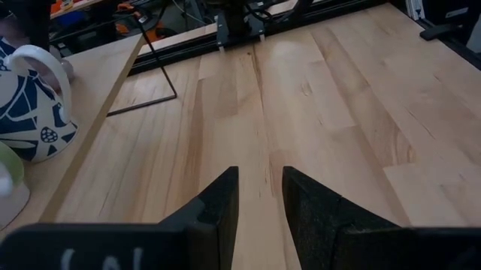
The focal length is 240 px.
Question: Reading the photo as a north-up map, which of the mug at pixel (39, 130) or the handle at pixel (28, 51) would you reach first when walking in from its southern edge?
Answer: The mug

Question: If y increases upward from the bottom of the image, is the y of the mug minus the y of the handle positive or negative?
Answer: Negative

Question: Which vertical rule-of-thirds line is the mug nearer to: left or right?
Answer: Left

